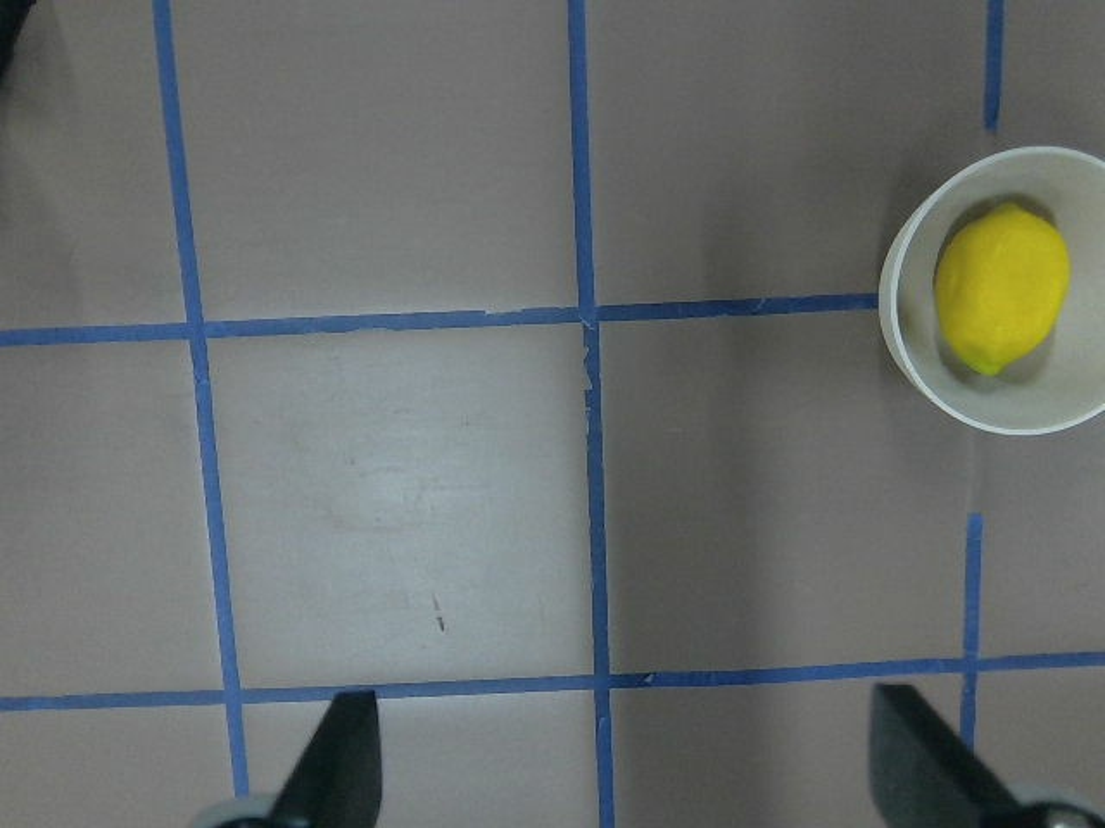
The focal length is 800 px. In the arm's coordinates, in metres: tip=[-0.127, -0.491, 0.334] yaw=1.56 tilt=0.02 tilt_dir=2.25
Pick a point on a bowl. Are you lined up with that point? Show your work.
Bowl: pixel (1048, 392)
Where the gripper would land: (573, 453)
Offset right in the image ≈ 0.277 m
Offset up in the image ≈ 0.035 m
Image right, in the arm's axes = (cos(yaw), sin(yaw)) = (cos(1.56), sin(1.56)) = (0.011, 1.000)
Image up, in the arm's axes = (-sin(yaw), cos(yaw)) = (-1.000, 0.011)
Move = offset right × image right + offset up × image up = 0.277 × (0.011, 1.000) + 0.035 × (-1.000, 0.011) = (-0.032, 0.277) m
New position = tip + move = (-0.127, -0.491) + (-0.032, 0.277) = (-0.159, -0.214) m
Distance to move = √((-0.032)² + 0.277²) = 0.279 m
Lined up (within 0.02 m)? 0.279 ≥ 0.02, so no
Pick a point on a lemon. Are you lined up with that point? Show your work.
Lemon: pixel (1003, 271)
Where the gripper would land: (573, 453)
Offset right in the image ≈ 0.232 m
Offset up in the image ≈ 0.104 m
Image right, in the arm's axes = (cos(yaw), sin(yaw)) = (cos(1.56), sin(1.56)) = (0.011, 1.000)
Image up, in the arm's axes = (-sin(yaw), cos(yaw)) = (-1.000, 0.011)
Move = offset right × image right + offset up × image up = 0.232 × (0.011, 1.000) + 0.104 × (-1.000, 0.011) = (-0.101, 0.233) m
New position = tip + move = (-0.127, -0.491) + (-0.101, 0.233) = (-0.228, -0.258) m
Distance to move = √((-0.101)² + 0.233²) = 0.254 m
Lined up (within 0.02 m)? 0.254 ≥ 0.02, so no
